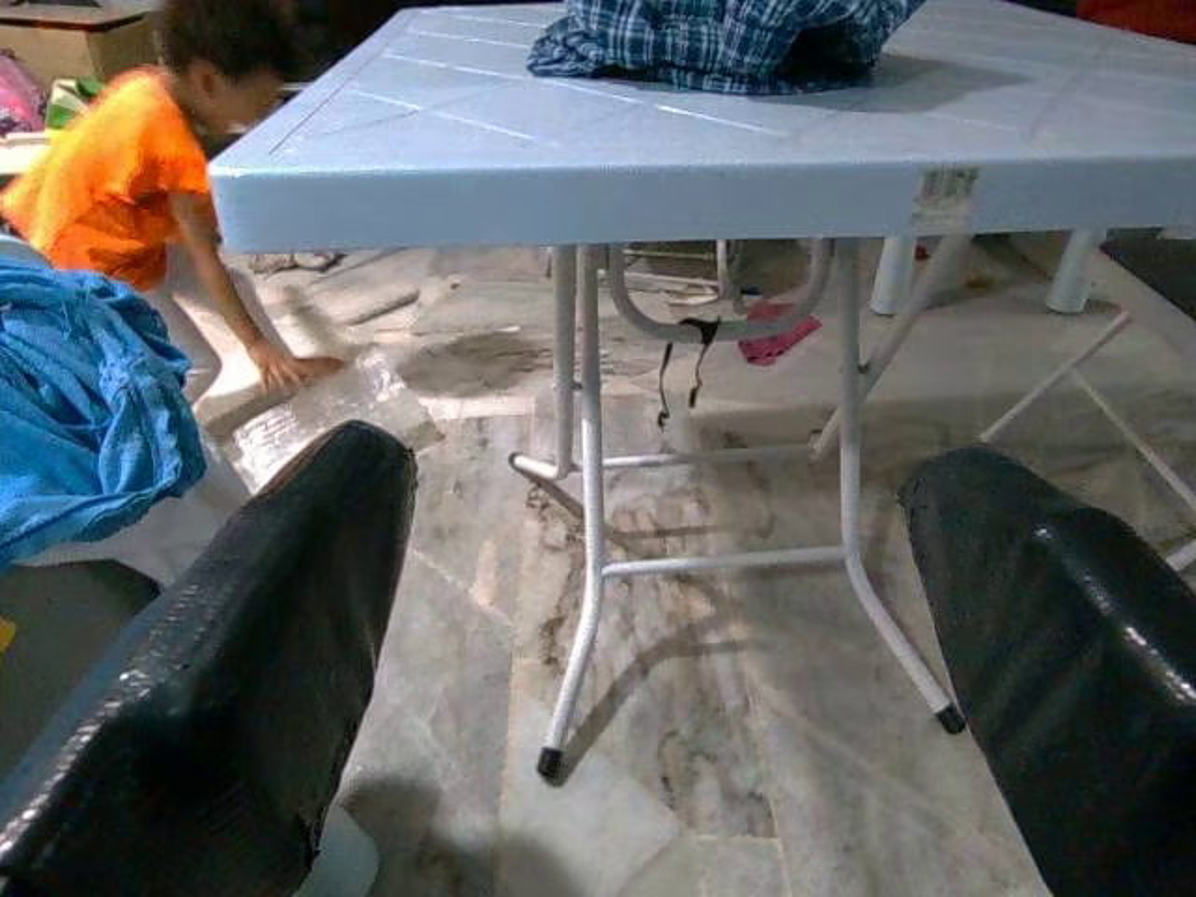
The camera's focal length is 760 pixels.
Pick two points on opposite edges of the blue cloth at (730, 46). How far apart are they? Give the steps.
True span ~ 25.6 cm
Edges: (533, 46), (881, 46)
Span in the image = 881 - 533 = 348 px
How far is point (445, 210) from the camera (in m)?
0.389
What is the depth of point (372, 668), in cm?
8.7
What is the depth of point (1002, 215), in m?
0.415
